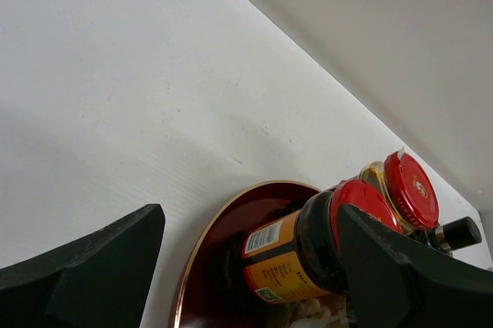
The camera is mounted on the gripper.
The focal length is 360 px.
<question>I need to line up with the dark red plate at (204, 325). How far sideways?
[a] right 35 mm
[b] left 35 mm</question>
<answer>b</answer>
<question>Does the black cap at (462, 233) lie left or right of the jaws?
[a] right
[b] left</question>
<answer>a</answer>
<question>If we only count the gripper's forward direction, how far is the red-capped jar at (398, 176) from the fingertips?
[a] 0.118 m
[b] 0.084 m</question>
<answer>b</answer>
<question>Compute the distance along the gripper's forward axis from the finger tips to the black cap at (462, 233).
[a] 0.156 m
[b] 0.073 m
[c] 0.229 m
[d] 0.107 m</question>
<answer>b</answer>
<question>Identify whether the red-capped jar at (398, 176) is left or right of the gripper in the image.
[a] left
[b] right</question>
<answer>b</answer>
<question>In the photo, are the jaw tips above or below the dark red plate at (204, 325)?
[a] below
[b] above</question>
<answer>b</answer>
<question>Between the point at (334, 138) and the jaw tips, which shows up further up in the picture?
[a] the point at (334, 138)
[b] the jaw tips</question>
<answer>a</answer>
